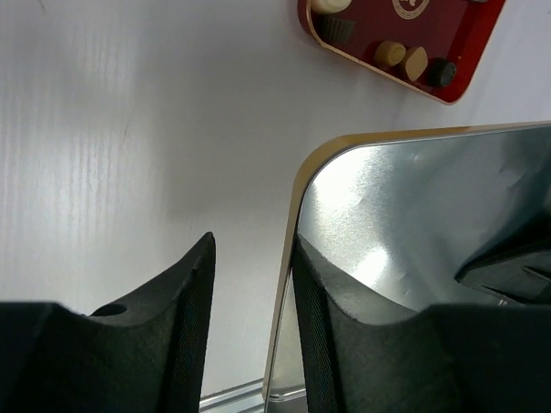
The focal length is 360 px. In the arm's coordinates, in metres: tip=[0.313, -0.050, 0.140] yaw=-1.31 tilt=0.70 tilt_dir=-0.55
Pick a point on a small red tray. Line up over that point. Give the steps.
Small red tray: at (453, 26)
Spot straight below the gripper: (157, 159)
Gap right in the image ≈ 0.310 m
Gap up in the image ≈ 0.090 m
Image right, in the arm's axes = (cos(yaw), sin(yaw)) = (cos(-1.31), sin(-1.31)) = (0.258, -0.966)
Image up, in the arm's axes = (-sin(yaw), cos(yaw)) = (0.966, 0.258)
Move = gap right * image right + gap up * image up = 0.310 * (0.258, -0.966) + 0.090 * (0.966, 0.258) = (0.167, -0.276) m
New position = tip + move = (0.313, -0.050) + (0.167, -0.276) = (0.480, -0.326) m
Distance to move = sqrt(0.167^2 + (-0.276)^2) = 0.323 m
Already lined up (within 0.02 m)? 0.323 >= 0.02, so no
